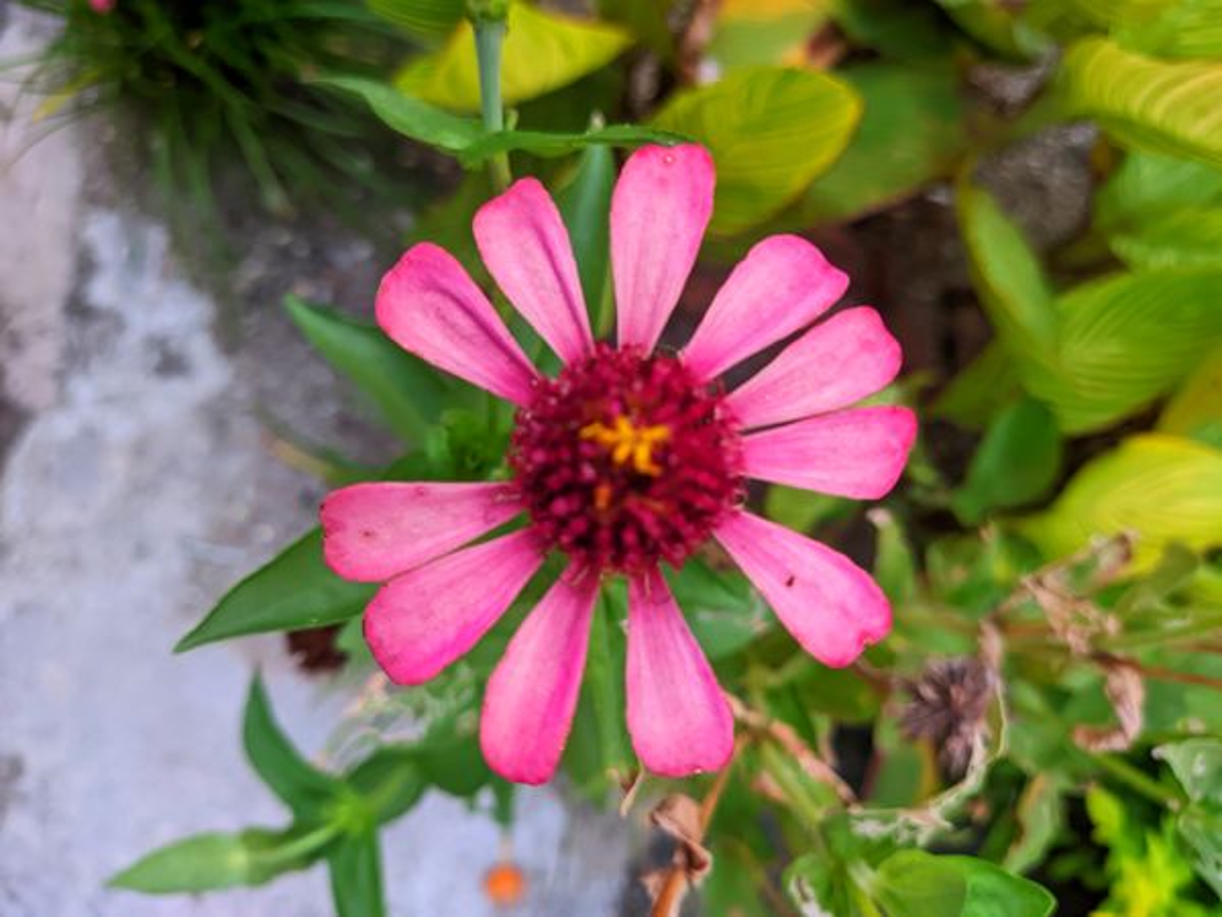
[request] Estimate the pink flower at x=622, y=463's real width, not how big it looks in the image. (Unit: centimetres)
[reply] 5.2 centimetres
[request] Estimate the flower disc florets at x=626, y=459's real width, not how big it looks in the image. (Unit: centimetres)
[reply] 2.0 centimetres
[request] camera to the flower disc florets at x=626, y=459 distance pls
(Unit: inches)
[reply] 6.4 inches
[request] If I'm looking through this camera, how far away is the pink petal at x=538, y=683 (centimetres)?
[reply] 16.1 centimetres
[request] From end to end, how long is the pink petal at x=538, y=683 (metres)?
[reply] 0.019 metres
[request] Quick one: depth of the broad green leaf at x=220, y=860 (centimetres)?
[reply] 20.8 centimetres
